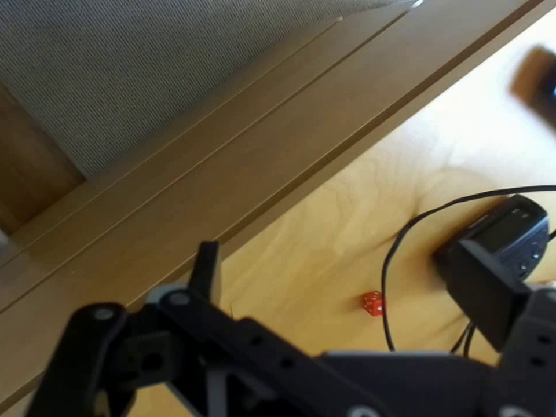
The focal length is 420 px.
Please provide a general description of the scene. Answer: A dark gripper is positioned above a pale wooden surface, on which a small, shiny item and a dark electronic device rest near a thin cable. Brown wooden edging runs diagonally across the view, with a grey textured surface beyond it. Another dark object is partly visible and blurred at the right.
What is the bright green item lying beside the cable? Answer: The small item there is red, not green.
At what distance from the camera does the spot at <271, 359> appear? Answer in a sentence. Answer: The scene depth at the spot at <271, 359> is 8.5 cm.
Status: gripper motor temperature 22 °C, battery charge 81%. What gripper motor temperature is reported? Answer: 22 °C
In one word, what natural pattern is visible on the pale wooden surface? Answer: Grain
